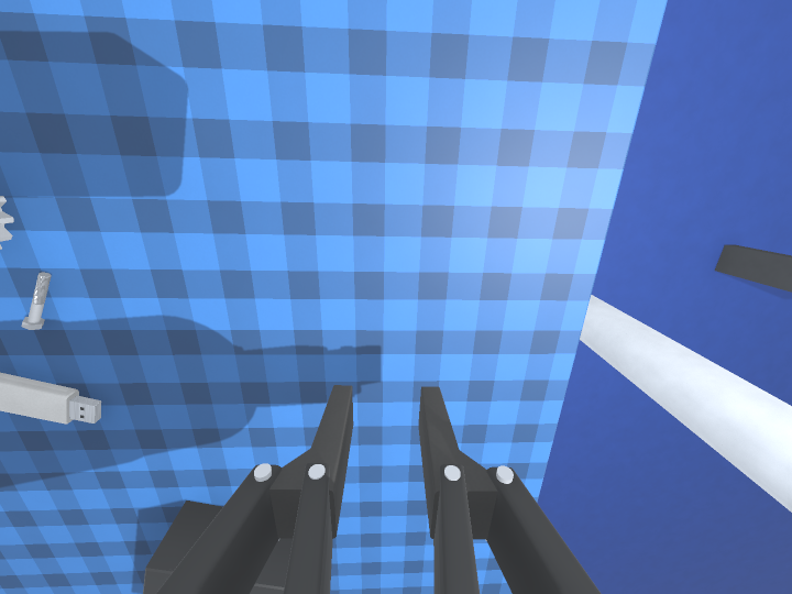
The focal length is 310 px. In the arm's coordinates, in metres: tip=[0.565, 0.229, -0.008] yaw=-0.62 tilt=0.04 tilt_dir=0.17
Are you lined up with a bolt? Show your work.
Bolt: pixel (37, 303)
Spot straight below the gripper: (385, 359)
Gap right in the picture ≈ -0.158 m
Gap up in the picture ≈ 0.031 m
Picture right, in the arm's axes = (cos(yaw), sin(yaw)) = (cos(-0.62), sin(-0.62)) = (0.814, -0.581)
Picture up, in the arm's axes = (-sin(yaw), cos(yaw)) = (0.581, 0.814)
Move = gap right × picture right + gap up × picture up = -0.158 × (0.814, -0.581) + 0.031 × (0.581, 0.814) = (-0.111, 0.117) m
Goal = tip + move = (0.565, 0.229) + (-0.111, 0.117) = (0.454, 0.346) m
Distance to move = √((-0.111)² + 0.117²) = 0.161 m
Lined up (within 0.02 m)? 0.161 ≥ 0.02, so no
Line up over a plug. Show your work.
Plug: pixel (46, 400)
Spot straight below the gripper: (385, 359)
Gap right in the picture ≈ -0.169 m
Gap up in the picture ≈ -0.020 m
Picture right, in the arm's axes = (cos(yaw), sin(yaw)) = (cos(-0.62), sin(-0.62)) = (0.814, -0.581)
Picture up, in the arm's axes = (-sin(yaw), cos(yaw)) = (0.581, 0.814)
Move = gap right × picture right + gap up × picture up = -0.169 × (0.814, -0.581) + (-0.020) × (0.581, 0.814) = (-0.149, 0.082) m
Goal = tip + move = (0.565, 0.229) + (-0.149, 0.082) = (0.416, 0.311) m
Distance to move = √((-0.149)² + 0.082²) = 0.170 m
Lined up already (within 0.02 m)? 0.170 ≥ 0.02, so no
